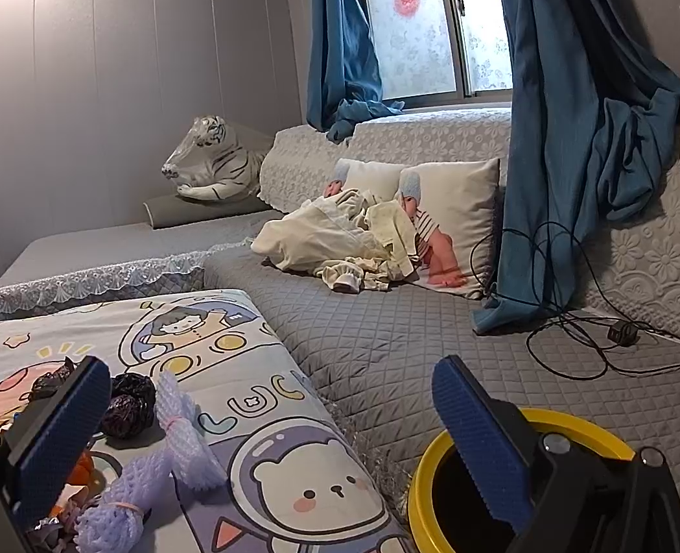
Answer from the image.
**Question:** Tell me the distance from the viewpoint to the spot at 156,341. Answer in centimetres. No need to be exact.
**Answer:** It's 56 centimetres away.

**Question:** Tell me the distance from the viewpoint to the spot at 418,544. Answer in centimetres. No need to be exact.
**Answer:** It's 26 centimetres away.

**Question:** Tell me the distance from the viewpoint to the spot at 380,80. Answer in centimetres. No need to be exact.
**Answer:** It's 193 centimetres away.

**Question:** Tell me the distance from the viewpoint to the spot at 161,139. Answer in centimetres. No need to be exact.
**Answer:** It's 217 centimetres away.

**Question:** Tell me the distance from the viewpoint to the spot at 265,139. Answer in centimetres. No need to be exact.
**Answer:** It's 238 centimetres away.

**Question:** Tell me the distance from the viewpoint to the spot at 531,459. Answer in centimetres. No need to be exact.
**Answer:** It's 7 centimetres away.

